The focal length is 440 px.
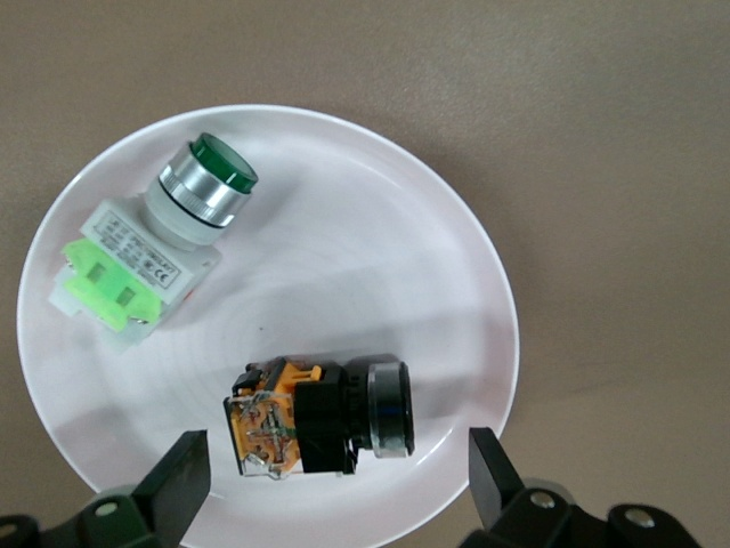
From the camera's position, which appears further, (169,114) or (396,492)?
(396,492)

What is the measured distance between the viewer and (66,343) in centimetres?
17.2

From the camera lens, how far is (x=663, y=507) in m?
0.203

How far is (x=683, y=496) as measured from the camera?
20.2 cm

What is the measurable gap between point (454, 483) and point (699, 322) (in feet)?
0.395

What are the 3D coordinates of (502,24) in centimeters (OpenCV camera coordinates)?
(4.6, -8.6, 15.0)

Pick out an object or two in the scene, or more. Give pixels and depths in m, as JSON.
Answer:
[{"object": "pink plate", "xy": [376, 228], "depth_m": 0.168}, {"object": "green-and-silver switch", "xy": [171, 233], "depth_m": 0.143}, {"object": "orange switch", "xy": [318, 418], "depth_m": 0.159}]

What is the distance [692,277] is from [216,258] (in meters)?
0.187

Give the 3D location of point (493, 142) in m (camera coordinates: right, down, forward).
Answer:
(0.046, -0.049, 0.161)

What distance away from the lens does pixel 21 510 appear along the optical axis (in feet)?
0.668

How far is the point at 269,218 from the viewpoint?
0.167m

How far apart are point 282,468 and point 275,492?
45 mm

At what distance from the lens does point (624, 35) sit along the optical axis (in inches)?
5.95

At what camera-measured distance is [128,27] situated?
15.1 centimetres

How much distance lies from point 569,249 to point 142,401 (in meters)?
0.187

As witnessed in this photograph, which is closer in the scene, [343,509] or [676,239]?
[676,239]

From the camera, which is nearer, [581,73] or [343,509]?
[581,73]

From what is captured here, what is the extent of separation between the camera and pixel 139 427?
0.189 meters
